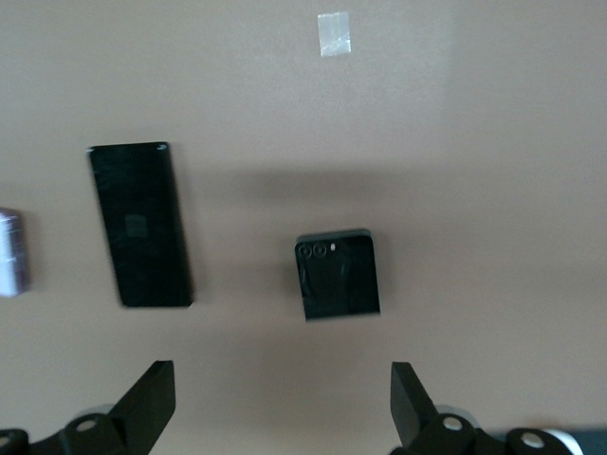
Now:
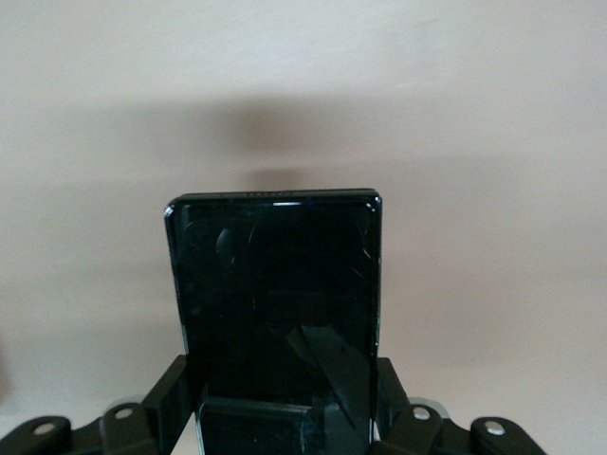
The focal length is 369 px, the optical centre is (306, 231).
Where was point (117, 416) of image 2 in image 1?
on the gripper
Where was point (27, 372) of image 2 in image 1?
[54, 254]
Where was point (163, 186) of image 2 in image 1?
[158, 118]
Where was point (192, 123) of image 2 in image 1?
[179, 75]
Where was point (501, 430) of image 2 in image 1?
on the gripper
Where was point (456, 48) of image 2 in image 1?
[355, 32]
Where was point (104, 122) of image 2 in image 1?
[124, 72]
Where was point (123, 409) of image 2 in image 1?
on the gripper
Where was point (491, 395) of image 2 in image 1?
[404, 319]
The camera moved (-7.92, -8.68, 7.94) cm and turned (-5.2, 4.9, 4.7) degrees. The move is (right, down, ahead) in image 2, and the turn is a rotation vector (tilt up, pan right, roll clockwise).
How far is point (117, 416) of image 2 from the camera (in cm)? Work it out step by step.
Match in image 1: it moves with the camera, so can't triangulate
Depth by eye ~ 10.8 cm
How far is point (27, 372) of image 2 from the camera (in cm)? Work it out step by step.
Match in image 1: (54, 254)
Lens distortion: small
Corrected for the turn = (54, 254) rotated by (5.2, -4.9, -4.7) degrees = (8, 244)
Disparity in y = 244 - 372 = -128 px
Pixels from centre = 244 - 231 = 13 px
Depth = (focal length * move down - pixels from centre * move ahead) / disparity = (369 * (-8.68) - 13 * 7.94) / (-128) = (-3202.92 - 103.22) / (-128) = -3306.14 / (-128) = 25.8 cm
